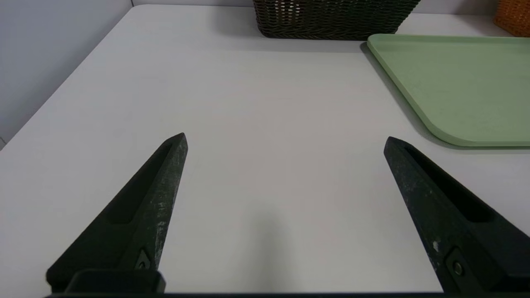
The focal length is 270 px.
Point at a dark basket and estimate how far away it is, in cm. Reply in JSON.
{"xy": [346, 20], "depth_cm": 42.4}
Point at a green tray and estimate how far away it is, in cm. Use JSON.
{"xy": [461, 75], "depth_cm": 38.0}
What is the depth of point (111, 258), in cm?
6.3
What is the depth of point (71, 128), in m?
0.27
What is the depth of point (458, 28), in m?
0.53
